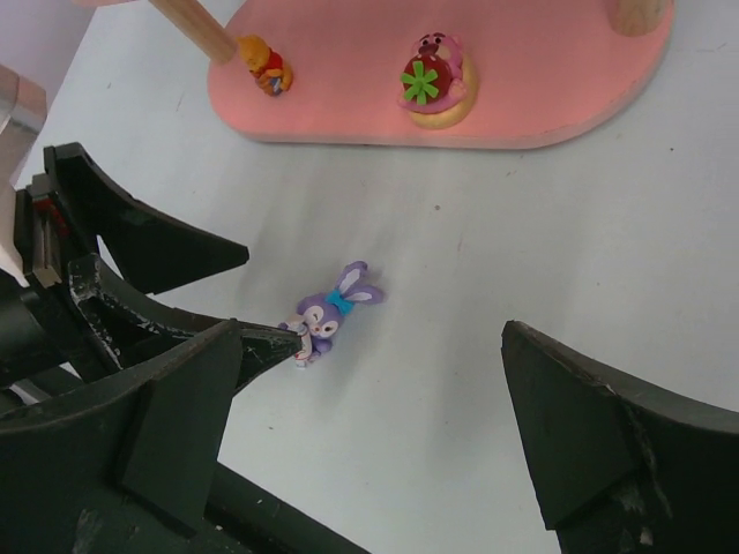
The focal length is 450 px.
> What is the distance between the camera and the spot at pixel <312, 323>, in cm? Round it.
around 33 centimeters
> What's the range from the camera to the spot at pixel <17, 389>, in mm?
around 479 millimeters
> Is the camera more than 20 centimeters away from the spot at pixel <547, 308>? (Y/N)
Y
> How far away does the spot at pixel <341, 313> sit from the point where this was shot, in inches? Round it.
around 13 inches
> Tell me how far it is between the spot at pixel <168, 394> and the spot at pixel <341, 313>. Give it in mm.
around 240 millimeters
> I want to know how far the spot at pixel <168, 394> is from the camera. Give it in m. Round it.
around 0.10 meters
